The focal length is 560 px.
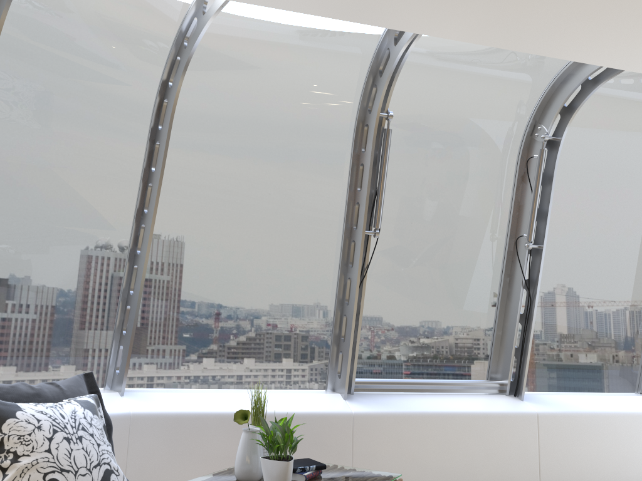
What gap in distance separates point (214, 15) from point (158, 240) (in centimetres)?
165

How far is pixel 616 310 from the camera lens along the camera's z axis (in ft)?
16.8

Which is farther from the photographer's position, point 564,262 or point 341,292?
point 564,262

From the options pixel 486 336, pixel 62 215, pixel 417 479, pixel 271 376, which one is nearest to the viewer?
pixel 62 215

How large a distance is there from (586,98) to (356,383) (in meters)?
2.79

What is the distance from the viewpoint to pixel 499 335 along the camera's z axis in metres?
4.82

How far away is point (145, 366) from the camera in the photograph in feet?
13.7

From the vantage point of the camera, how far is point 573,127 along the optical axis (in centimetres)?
468

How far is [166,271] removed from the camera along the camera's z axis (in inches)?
163

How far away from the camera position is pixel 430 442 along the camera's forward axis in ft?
13.6

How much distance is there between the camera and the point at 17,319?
3.59 meters

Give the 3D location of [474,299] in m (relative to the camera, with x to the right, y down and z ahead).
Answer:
(1.32, 0.51, 4.77)

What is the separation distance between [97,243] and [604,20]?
11.2ft

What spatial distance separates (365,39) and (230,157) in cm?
128

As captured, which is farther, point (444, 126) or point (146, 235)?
point (444, 126)

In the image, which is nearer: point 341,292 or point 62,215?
point 62,215

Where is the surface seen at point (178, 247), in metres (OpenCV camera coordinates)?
(-1.06, 0.05, 4.13)

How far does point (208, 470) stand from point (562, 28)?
11.5ft

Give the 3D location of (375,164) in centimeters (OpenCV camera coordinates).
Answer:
(41, -57, 419)

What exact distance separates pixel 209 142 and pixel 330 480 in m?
2.46

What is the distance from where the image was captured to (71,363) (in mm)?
3894

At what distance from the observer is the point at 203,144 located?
4084 millimetres

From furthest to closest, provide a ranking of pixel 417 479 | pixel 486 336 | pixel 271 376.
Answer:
pixel 486 336
pixel 271 376
pixel 417 479
